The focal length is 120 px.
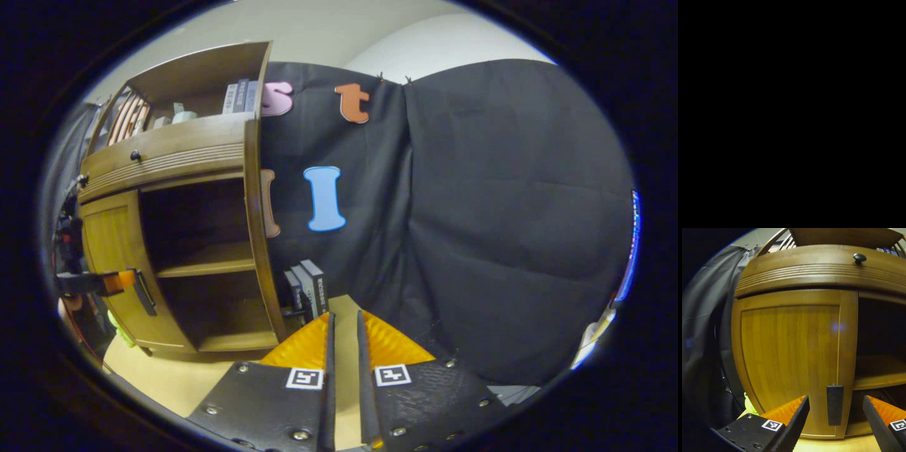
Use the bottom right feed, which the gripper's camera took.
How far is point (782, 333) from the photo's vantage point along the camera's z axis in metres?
0.21

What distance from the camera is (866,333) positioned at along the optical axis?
42.6 centimetres

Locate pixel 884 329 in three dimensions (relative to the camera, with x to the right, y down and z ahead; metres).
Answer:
(0.392, -0.063, 0.383)

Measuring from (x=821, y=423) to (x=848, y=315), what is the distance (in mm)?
329

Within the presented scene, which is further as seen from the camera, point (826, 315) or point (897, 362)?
point (897, 362)

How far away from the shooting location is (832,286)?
0.17m

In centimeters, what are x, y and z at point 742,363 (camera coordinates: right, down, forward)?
(-13.6, 6.2, 25.9)

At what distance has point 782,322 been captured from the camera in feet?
0.69

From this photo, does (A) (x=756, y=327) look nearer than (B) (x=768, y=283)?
No

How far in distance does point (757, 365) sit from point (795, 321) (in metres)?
0.14

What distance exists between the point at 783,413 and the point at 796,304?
0.601 feet

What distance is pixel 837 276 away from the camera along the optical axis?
0.16 m

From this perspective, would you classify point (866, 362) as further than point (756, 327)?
Yes

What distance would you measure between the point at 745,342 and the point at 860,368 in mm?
320

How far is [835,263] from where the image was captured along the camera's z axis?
155 millimetres

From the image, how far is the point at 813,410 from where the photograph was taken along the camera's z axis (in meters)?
0.23

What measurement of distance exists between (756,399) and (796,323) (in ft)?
0.86

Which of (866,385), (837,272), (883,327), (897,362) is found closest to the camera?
(837,272)

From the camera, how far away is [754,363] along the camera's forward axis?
0.25m

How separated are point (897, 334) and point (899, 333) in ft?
0.05

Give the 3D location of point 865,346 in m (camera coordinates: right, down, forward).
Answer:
(0.322, 0.033, 0.437)

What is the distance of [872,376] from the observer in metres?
0.21

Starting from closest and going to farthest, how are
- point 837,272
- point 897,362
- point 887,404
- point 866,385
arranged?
point 887,404
point 837,272
point 866,385
point 897,362
